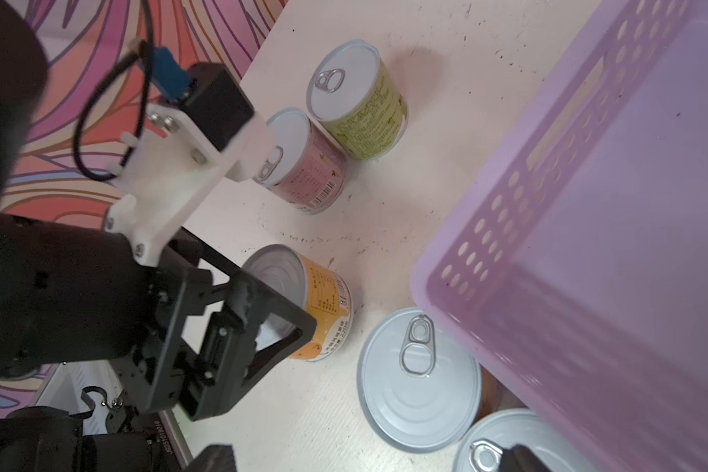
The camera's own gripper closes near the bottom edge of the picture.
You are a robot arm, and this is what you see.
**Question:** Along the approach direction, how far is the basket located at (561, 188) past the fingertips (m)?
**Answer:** 0.18 m

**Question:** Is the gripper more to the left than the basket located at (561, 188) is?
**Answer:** yes

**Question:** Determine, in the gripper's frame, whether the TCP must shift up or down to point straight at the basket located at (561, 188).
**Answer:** up

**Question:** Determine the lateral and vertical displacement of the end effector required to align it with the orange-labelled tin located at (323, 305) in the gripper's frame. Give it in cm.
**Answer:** left by 4 cm and down by 5 cm

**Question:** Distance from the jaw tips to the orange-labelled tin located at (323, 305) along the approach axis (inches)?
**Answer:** 6 in

